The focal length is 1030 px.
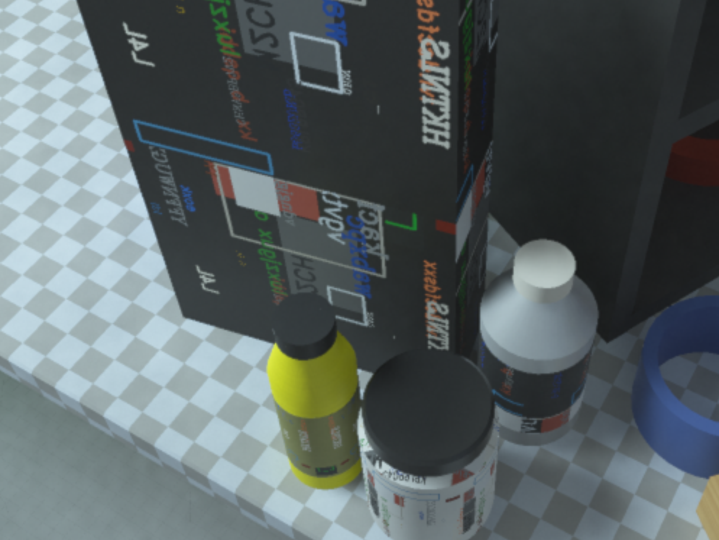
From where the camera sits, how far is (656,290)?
0.630 meters

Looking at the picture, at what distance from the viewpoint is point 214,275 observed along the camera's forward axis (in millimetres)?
607

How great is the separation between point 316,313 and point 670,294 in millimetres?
254

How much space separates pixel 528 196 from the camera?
63.3 centimetres

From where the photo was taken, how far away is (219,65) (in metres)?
0.462

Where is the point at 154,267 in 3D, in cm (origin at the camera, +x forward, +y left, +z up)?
(68.8, 13.4, 0.2)

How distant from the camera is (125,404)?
0.627 m

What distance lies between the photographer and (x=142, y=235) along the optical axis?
70.5 cm

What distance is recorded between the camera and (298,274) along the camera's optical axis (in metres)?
0.572

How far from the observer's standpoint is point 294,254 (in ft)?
1.830

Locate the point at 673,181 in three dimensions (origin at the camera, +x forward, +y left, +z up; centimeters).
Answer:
(68.3, -21.1, 5.9)

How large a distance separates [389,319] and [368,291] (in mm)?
24

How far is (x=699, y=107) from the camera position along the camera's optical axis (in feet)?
1.618

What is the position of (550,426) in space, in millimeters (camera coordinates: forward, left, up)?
(575, -106, -87)
